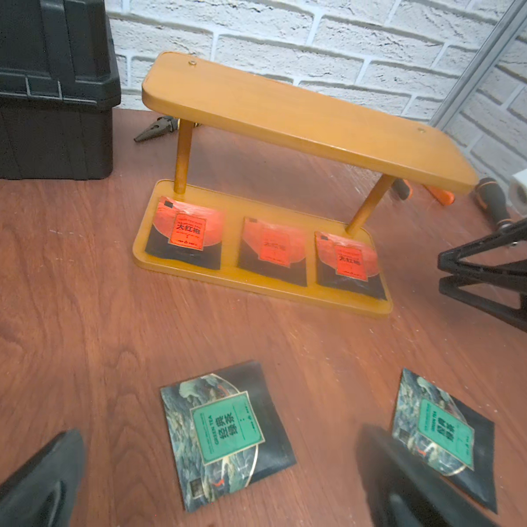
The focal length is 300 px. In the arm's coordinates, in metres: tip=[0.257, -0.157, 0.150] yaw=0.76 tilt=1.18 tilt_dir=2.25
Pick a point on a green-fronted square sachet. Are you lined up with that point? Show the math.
Green-fronted square sachet: pixel (227, 427)
Spot straight below the gripper: (178, 491)
Gap right in the picture ≈ 0.034 m
Gap up in the picture ≈ 0.040 m
Picture right, in the arm's axes = (cos(yaw), sin(yaw)) = (cos(0.76), sin(0.76)) = (0.725, 0.689)
Picture up, in the arm's axes = (-sin(yaw), cos(yaw)) = (-0.689, 0.725)
Move = gap right × picture right + gap up × picture up = 0.034 × (0.725, 0.689) + 0.040 × (-0.689, 0.725) = (-0.003, 0.052) m
Goal = tip + move = (0.257, -0.157) + (-0.003, 0.052) = (0.254, -0.105) m
Length of the move = √((-0.003)² + 0.052²) = 0.052 m
Lined up (within 0.02 m)? 0.052 ≥ 0.02, so no
